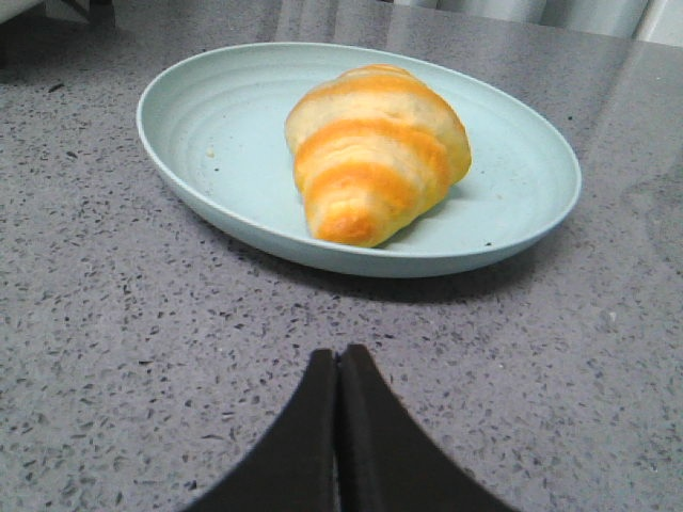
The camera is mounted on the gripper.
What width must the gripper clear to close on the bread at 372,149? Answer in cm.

7.7

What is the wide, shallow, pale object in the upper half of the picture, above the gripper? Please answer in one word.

Plate

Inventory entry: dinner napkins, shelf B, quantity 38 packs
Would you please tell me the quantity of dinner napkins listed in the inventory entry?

38 packs

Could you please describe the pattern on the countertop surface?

Grey with dark and light speckles

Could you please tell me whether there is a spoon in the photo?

No, there is no spoon in the photo.

